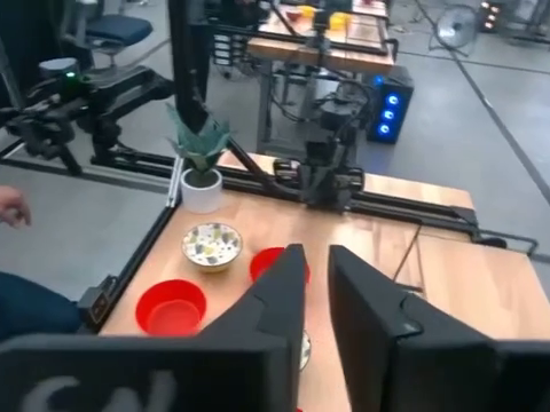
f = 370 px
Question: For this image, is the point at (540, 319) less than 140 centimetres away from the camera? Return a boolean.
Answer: True

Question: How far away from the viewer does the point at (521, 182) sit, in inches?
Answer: Somewhere near 99.8 inches.

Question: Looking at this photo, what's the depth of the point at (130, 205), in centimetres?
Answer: 205.9 centimetres or so.

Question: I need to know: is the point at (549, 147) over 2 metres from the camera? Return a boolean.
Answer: True

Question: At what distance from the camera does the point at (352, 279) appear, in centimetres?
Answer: Estimated at 8.3 centimetres.

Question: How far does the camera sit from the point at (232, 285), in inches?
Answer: It's roughly 27.8 inches from the lens.

